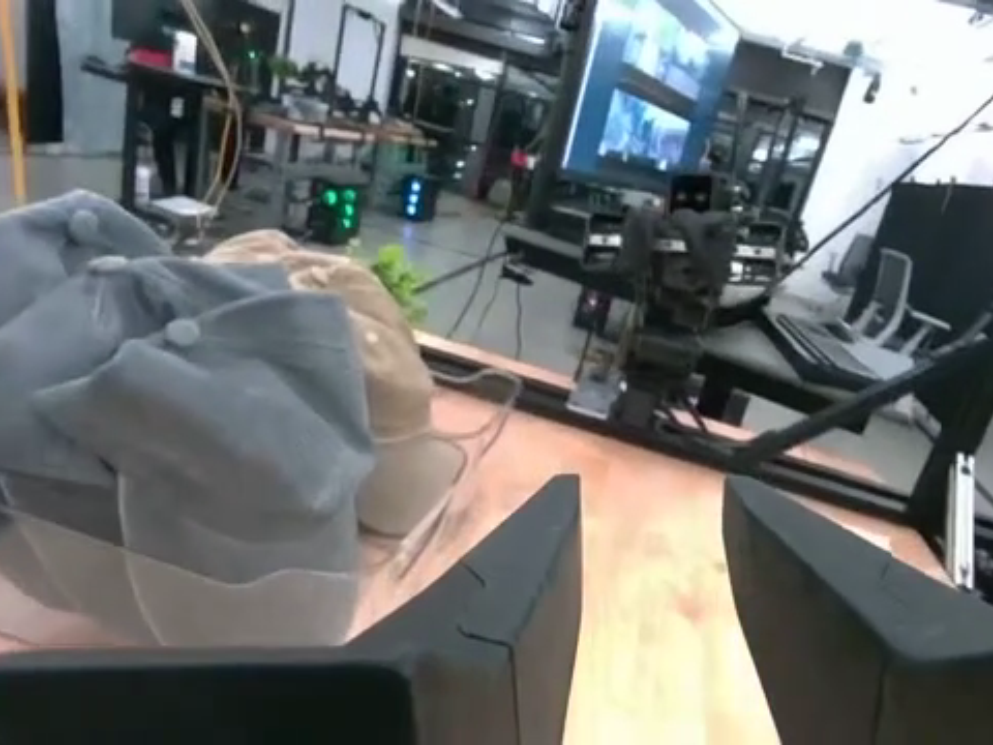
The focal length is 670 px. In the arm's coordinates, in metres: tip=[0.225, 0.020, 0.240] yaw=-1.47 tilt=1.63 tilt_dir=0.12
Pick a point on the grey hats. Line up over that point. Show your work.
Grey hats: at (143, 394)
Going straight down, the gripper lands: below the picture
Offset right in the picture ≈ -0.172 m
Offset up in the picture ≈ 0.154 m
Picture right, in the arm's axes = (cos(yaw), sin(yaw)) = (cos(-1.47), sin(-1.47)) = (0.101, -0.995)
Picture up, in the arm's axes = (-sin(yaw), cos(yaw)) = (0.995, 0.101)
Move = offset right · picture right + offset up · picture up = -0.172 · (0.101, -0.995) + 0.154 · (0.995, 0.101) = (0.136, 0.187) m
New position = tip + move = (0.225, 0.020) + (0.136, 0.187) = (0.361, 0.207) m
Distance to move = √(0.136² + 0.187²) = 0.231 m
Lined up already (within 0.02 m)? 0.231 ≥ 0.02, so no
